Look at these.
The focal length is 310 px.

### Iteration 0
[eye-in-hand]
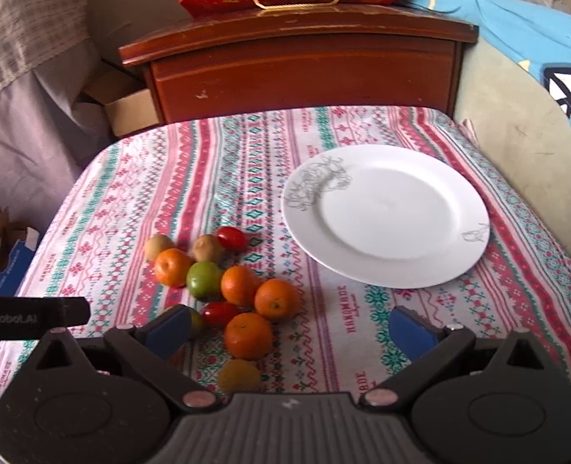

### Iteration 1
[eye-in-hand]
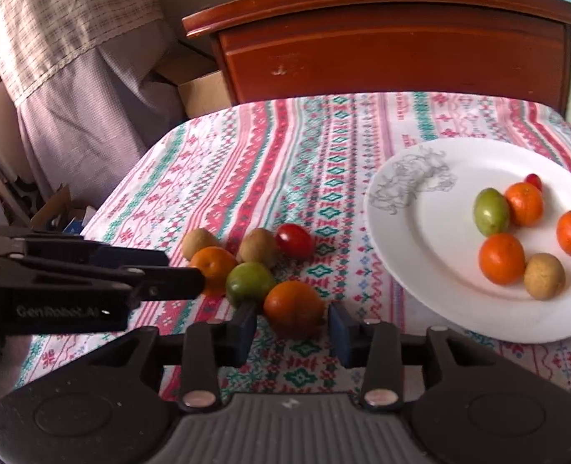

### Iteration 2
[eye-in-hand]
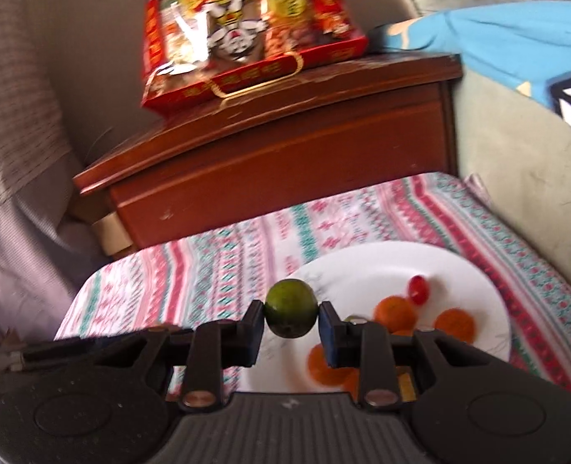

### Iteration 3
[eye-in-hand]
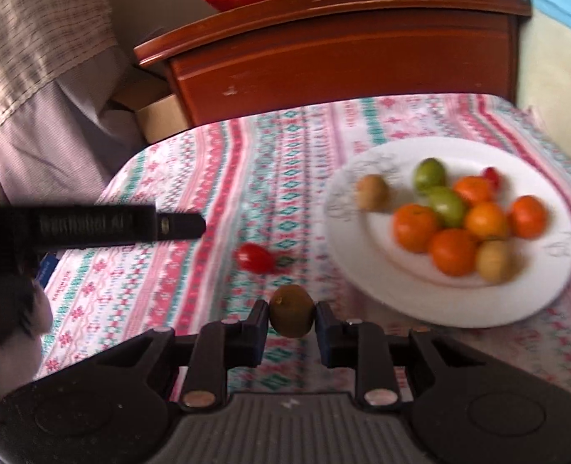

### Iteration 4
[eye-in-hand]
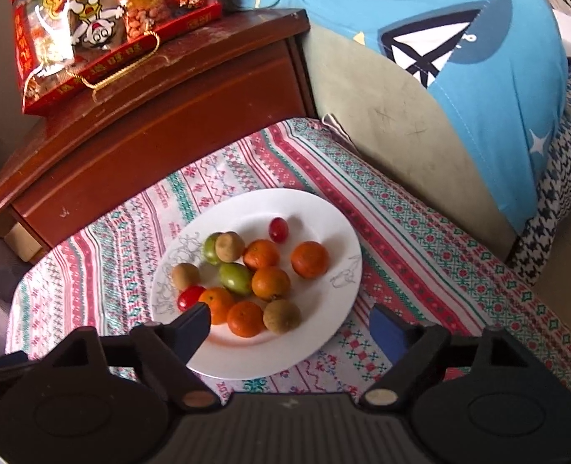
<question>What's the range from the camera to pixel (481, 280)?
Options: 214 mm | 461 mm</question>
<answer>214 mm</answer>
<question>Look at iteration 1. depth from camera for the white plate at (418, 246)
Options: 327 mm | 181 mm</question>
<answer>181 mm</answer>
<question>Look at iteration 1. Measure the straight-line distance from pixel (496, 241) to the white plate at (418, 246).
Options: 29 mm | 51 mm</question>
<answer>51 mm</answer>
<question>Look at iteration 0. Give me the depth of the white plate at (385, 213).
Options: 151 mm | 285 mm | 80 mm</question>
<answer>285 mm</answer>
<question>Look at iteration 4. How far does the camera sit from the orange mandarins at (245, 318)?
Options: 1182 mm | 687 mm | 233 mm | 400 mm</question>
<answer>233 mm</answer>
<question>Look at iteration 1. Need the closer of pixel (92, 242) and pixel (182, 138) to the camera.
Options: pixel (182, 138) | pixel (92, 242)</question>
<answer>pixel (92, 242)</answer>
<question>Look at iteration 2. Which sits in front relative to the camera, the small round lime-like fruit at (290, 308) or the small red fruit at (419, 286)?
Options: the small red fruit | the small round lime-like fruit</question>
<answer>the small round lime-like fruit</answer>
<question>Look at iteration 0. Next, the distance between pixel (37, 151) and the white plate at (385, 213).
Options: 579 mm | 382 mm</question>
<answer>579 mm</answer>
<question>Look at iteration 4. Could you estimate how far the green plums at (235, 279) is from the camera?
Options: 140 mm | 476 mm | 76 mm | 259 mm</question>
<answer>259 mm</answer>
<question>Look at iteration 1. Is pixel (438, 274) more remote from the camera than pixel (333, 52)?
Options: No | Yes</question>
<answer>No</answer>
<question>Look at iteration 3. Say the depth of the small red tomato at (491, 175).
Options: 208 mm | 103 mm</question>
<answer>208 mm</answer>
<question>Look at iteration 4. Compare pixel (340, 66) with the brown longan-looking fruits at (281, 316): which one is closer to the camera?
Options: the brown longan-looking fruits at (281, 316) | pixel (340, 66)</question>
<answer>the brown longan-looking fruits at (281, 316)</answer>
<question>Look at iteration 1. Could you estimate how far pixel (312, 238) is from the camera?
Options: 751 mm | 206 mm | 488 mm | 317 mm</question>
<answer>206 mm</answer>
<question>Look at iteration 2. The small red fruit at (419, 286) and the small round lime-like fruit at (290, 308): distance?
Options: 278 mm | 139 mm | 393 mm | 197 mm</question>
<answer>139 mm</answer>
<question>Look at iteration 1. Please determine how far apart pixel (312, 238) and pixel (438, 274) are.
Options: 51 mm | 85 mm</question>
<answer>85 mm</answer>
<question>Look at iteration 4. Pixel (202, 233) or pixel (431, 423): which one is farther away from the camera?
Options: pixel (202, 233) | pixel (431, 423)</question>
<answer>pixel (202, 233)</answer>
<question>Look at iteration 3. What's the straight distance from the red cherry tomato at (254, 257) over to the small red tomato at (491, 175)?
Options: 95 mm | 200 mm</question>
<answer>200 mm</answer>
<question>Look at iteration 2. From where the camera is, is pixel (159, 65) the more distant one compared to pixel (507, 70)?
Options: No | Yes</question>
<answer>Yes</answer>
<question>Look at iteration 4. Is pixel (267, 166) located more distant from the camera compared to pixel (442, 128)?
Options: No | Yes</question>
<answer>Yes</answer>
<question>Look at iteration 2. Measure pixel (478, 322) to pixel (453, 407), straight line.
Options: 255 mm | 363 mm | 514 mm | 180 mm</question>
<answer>180 mm</answer>
